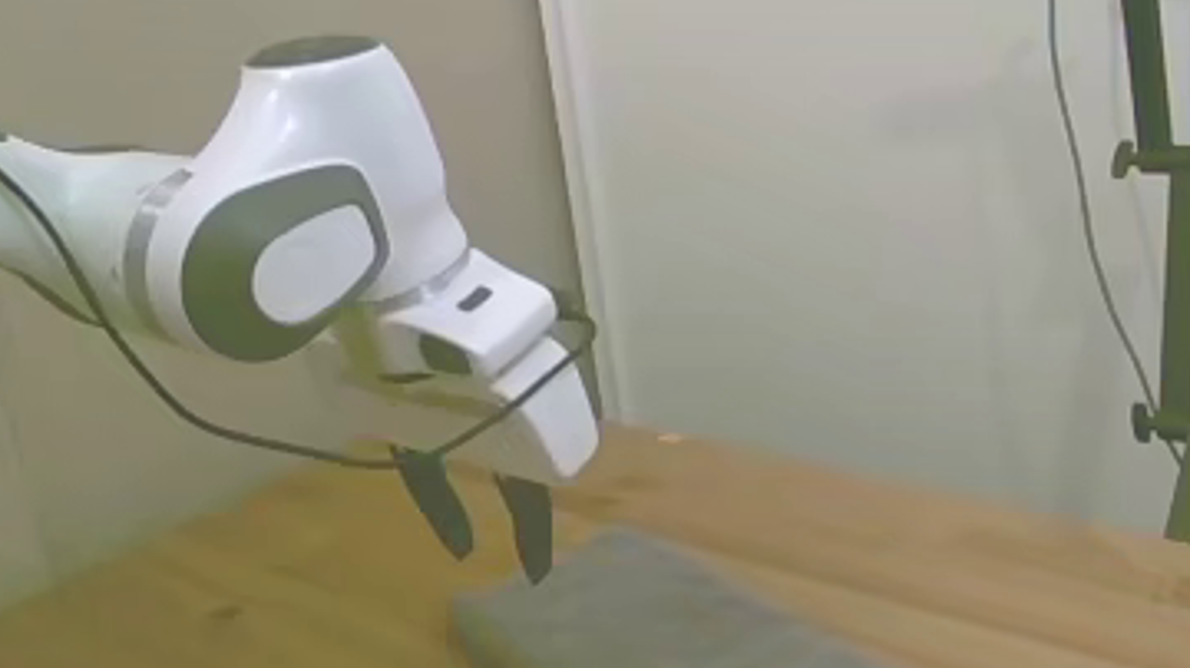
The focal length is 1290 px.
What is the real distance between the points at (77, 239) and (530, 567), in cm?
32.4
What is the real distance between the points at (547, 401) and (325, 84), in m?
0.200
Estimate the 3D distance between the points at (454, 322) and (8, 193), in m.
0.222
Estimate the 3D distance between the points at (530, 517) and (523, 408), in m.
0.120
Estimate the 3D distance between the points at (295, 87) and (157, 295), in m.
0.119
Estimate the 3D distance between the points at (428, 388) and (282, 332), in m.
0.146
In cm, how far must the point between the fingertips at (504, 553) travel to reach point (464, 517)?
3.4
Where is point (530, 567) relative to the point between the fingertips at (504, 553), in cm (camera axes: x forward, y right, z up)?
-2.8, 1.9, -0.1
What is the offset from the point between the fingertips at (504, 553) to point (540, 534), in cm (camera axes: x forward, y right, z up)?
-2.8, 2.5, 1.9
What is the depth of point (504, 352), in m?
0.671
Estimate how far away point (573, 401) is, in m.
0.702
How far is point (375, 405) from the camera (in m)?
0.774
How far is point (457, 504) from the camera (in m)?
0.811
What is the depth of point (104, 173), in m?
0.651
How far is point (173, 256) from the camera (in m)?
0.588
